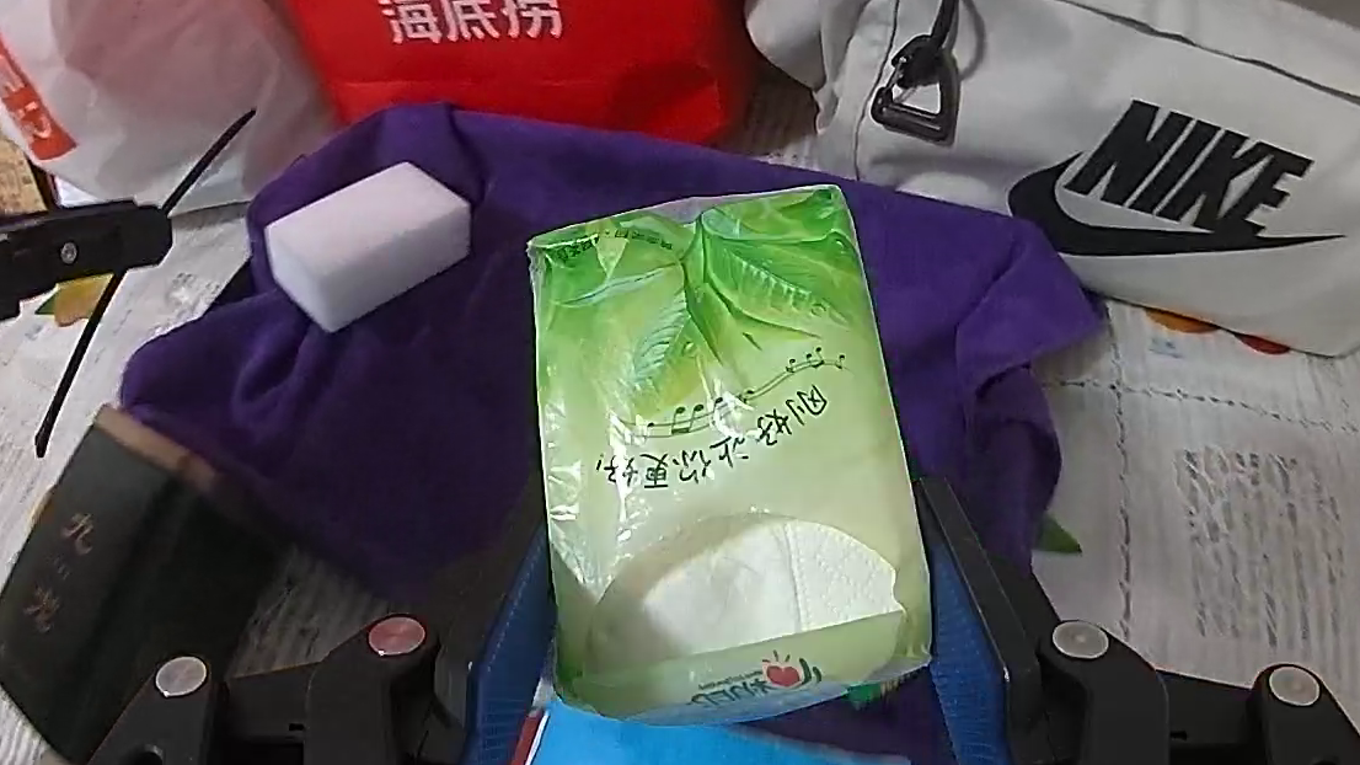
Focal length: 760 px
<question>Jaw opening for the green tissue pack? Use centimeters. Digits only.</question>
<answer>4.9</answer>
<question>What depth would a depth sensor at the camera report for the Nike pouch? Use centimeters. Digits only.</question>
<answer>22.3</answer>
